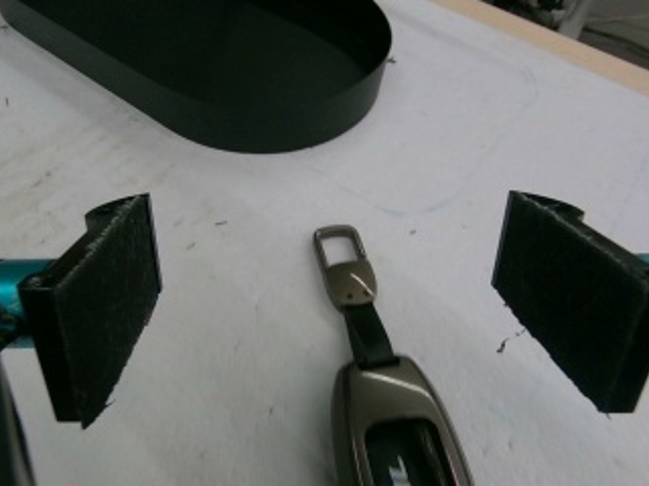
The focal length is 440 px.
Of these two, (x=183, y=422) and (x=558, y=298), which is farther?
(x=183, y=422)

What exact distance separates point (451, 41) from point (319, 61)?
4.14 inches

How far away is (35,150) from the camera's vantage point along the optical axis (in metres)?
0.21

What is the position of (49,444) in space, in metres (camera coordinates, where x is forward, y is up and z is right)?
(0.140, -0.068, -0.092)

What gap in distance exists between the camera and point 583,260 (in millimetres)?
85

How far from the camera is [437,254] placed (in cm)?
20.9

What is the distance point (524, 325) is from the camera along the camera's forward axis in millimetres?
102

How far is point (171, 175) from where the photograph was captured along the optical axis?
216mm

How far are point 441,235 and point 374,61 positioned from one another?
12.8cm

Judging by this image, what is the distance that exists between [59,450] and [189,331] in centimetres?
5.8

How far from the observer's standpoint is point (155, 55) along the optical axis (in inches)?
10.60

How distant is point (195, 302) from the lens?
178 millimetres

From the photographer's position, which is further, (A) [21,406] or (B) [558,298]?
(A) [21,406]

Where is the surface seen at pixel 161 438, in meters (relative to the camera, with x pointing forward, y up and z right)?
(0.147, -0.067, -0.056)

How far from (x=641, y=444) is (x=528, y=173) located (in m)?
0.14

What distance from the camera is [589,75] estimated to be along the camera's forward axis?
315mm

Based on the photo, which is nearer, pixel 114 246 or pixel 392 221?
pixel 114 246

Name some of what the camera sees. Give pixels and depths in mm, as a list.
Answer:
- key fob [388, 416]: 145 mm
